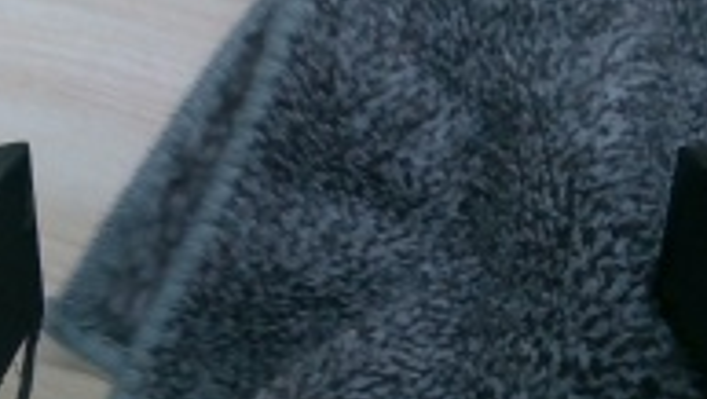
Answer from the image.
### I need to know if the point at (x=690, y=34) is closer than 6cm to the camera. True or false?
false

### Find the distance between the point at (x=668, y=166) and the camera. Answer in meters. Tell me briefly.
Along the camera's viewing axis, the point at (x=668, y=166) is 0.114m out.

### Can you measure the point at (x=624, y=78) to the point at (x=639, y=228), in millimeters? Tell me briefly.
The real-world distance between the point at (x=624, y=78) and the point at (x=639, y=228) is approximately 29mm.

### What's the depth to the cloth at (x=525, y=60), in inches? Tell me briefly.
The cloth at (x=525, y=60) sits 4.8in from the camera.

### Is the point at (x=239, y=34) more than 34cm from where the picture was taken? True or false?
false

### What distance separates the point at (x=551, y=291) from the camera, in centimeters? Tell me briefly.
The camera is separated from the point at (x=551, y=291) by 10.6cm.

